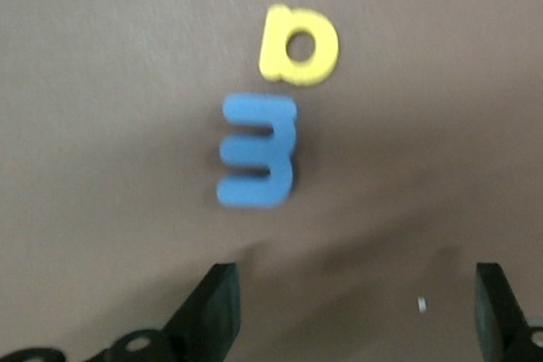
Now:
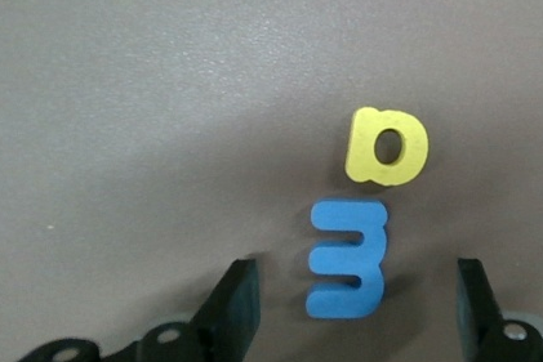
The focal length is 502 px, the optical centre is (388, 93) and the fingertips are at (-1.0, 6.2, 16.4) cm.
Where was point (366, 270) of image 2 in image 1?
[276, 162]
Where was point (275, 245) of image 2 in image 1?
[188, 137]
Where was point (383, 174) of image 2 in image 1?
[294, 74]
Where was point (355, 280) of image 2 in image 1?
[265, 171]
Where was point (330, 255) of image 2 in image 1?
[241, 147]
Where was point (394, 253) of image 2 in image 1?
[304, 148]
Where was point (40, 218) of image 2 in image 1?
out of view
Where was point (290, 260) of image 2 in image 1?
[203, 154]
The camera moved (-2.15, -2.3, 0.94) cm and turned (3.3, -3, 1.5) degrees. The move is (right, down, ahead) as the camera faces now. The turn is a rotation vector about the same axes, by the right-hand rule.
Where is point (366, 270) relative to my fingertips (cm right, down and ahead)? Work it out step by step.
In image 1: (276, 162)
Lens distortion: small
Without the rotation = (276, 162) rotated by (-3.3, 3, -1.5) degrees = (305, 193)
Disparity in y = 193 - 270 = -77 px
Pixels from centre = 193 - 93 = 100 px
Depth = (focal length * move down - pixels from centre * move ahead) / disparity = (502 * (-2.3) - 100 * 0.94) / (-77) = (-1154.6 - 94) / (-77) = -1248.6 / (-77) = 16.2 cm
Right of the camera = (x - centre x) * depth / focal length = (366 - 388) * 16.2 / 502 = -0.7 cm
Down from the camera = (y - centre y) * depth / focal length = (270 - 93) * 16.2 / 502 = 5.7 cm
From the fingertips = (right, down, depth) - fingertips = (-0.7, 5.7, 16.2) - (-1.0, 6.2, 16.4) = (0.3, -0.5, -0.2) cm
Would closing now pinch that exact spot? yes
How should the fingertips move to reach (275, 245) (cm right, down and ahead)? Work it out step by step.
In image 1: (188, 137)
Lens distortion: small
Without the rotation = (188, 137) rotated by (-3.3, 3, -1.5) degrees = (218, 170)
Disparity in y = 170 - 245 = -75 px
Pixels from centre = 170 - 93 = 77 px
Depth = (focal length * move down - pixels from centre * move ahead) / disparity = (502 * (-2.3) - 77 * 0.94) / (-75) = (-1154.6 - 72.38) / (-75) = -1226.98 / (-75) = 16.4 cm
Right of the camera = (x - centre x) * depth / focal length = (275 - 388) * 16.4 / 502 = -3.7 cm
Down from the camera = (y - centre y) * depth / focal length = (245 - 93) * 16.4 / 502 = 5.0 cm
From the fingertips = (right, down, depth) - fingertips = (-3.7, 5.0, 16.4) - (-1.0, 6.2, 16.4) = (-2.7, -1.2, 0.0) cm
Would closing now pinch that exact spot? maybe
